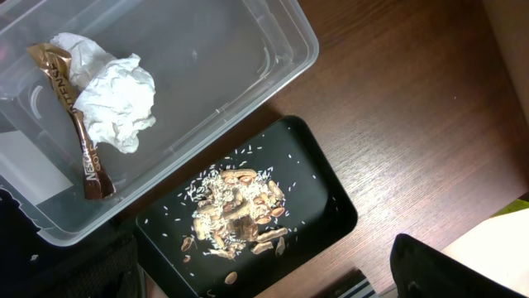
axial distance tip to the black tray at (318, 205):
25.5 centimetres
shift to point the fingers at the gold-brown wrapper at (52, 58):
Left by 21.4 centimetres, up by 4.2 centimetres
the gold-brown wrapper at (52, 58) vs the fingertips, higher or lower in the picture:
Higher
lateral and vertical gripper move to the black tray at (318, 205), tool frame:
Right by 8.2 centimetres, down by 17.2 centimetres
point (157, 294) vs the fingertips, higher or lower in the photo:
Lower
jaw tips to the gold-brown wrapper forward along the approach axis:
20.9 centimetres
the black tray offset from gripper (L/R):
Right by 8.2 centimetres
